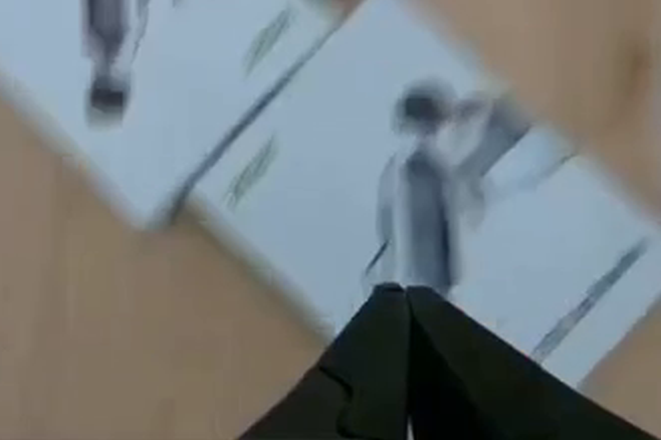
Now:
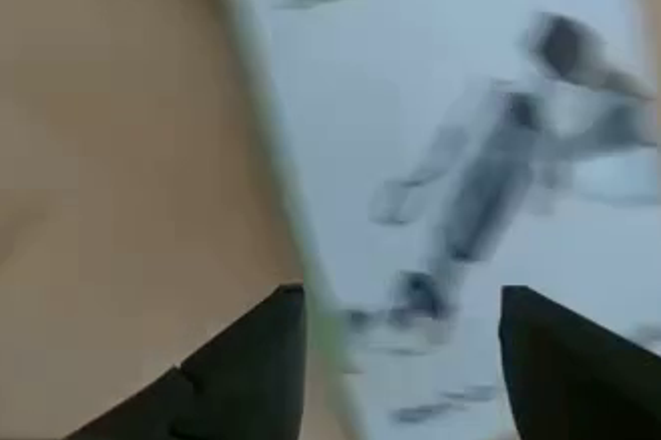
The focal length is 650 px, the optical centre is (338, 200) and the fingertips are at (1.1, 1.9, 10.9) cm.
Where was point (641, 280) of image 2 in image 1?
[593, 221]
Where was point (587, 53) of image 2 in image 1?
[444, 99]
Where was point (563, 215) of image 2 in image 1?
[499, 216]
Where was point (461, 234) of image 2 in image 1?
[438, 271]
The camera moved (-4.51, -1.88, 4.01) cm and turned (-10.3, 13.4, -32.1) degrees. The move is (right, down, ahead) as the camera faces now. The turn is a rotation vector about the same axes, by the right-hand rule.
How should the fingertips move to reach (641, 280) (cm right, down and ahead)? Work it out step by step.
Same point in image 1: (593, 221)
Lens distortion: small
With the camera's turn undone = (593, 221) rotated by (10.3, -13.4, 32.1) degrees = (420, 196)
Disparity in x = 420 − 641 = -221 px
Pixels from centre = 420 − 338 = 82 px
Depth = (focal length × move right − pixels from centre × move ahead) / disparity = (650 × (-4.51) − 82 × 4.01) / (-221) = (-2931.5 − 328.82) / (-221) = -3260.32 / (-221) = 14.8 cm
Right of the camera = (x − centre x) × depth / focal length = (641 − 338) × 14.8 / 650 = 6.9 cm
Down from the camera = (y − centre y) × depth / focal length = (280 − 200) × 14.8 / 650 = 1.8 cm
Offset = (right, down, depth) − fingertips = (6.9, 1.8, 14.8) − (1.1, 1.9, 10.9) = (5.8, -0.1, 3.9) cm
Between the fingers? no
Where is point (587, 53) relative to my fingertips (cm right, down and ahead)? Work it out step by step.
Same point in image 1: (444, 99)
Lens distortion: small
With the camera's turn undone = (444, 99) rotated by (10.3, -13.4, 32.1) degrees = (370, 16)
Disparity in x = 370 − 587 = -217 px
Pixels from centre = 370 − 338 = 32 px
Depth = (focal length × move right − pixels from centre × move ahead) / disparity = (650 × (-4.51) − 32 × 4.01) / (-217) = (-2931.5 − 128.32) / (-217) = -3059.82 / (-217) = 14.1 cm
Right of the camera = (x − centre x) × depth / focal length = (587 − 338) × 14.1 / 650 = 5.4 cm
Down from the camera = (y − centre y) × depth / focal length = (53 − 200) × 14.1 / 650 = -3.2 cm
Offset = (right, down, depth) − fingertips = (5.4, -3.2, 14.1) − (1.1, 1.9, 10.9) = (4.3, -5.1, 3.2) cm
Between the fingers? no
